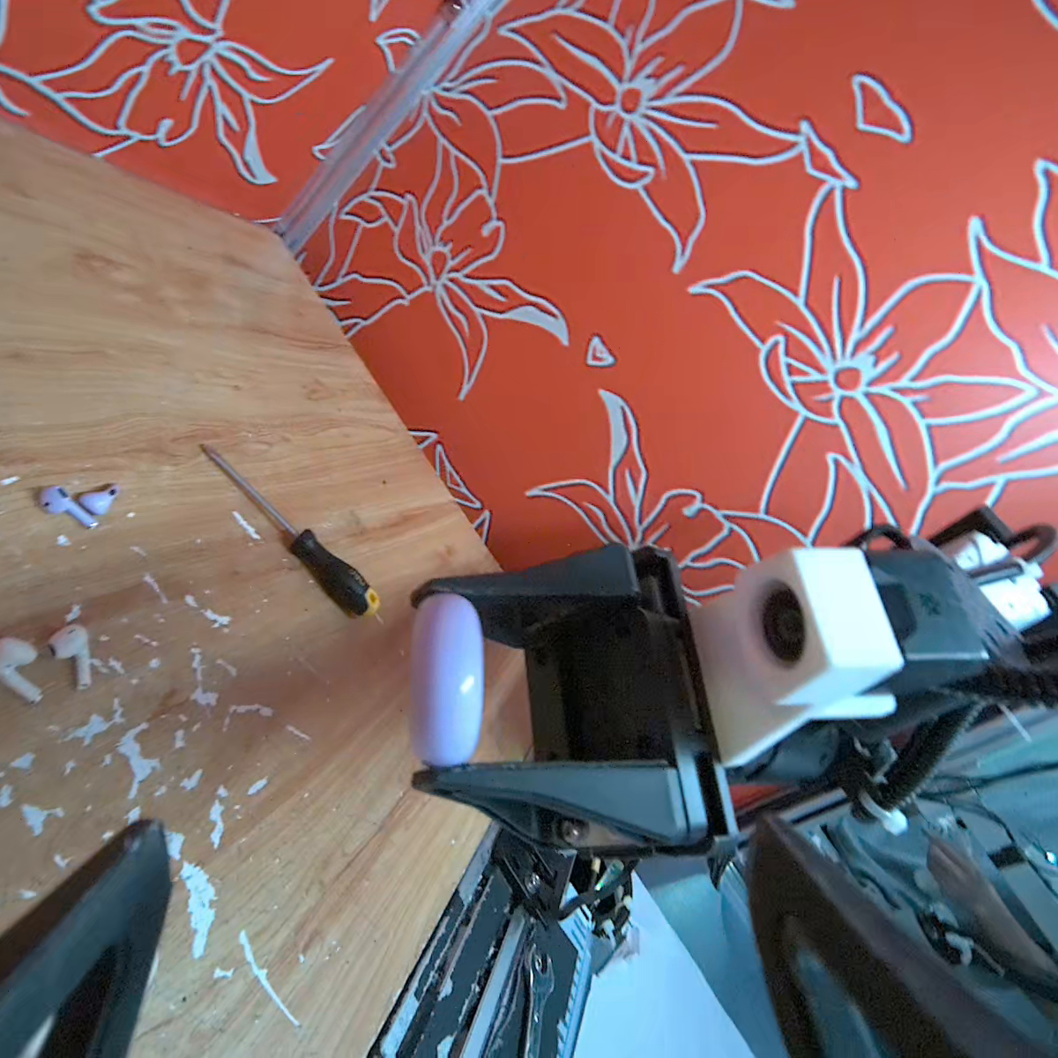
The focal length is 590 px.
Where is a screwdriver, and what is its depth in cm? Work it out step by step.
Pixel: (341, 582)
Endpoints: (203, 444), (373, 614)
Size in the image = sqrt((373 - 203)^2 + (614 - 444)^2) = 240 px
Real size: about 19.0 cm
Distance = focal length * real size / size in the image = 590 * 19.0 / 240 = 46.7 cm
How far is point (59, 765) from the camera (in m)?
0.280
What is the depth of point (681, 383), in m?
0.753
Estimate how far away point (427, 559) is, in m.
0.660
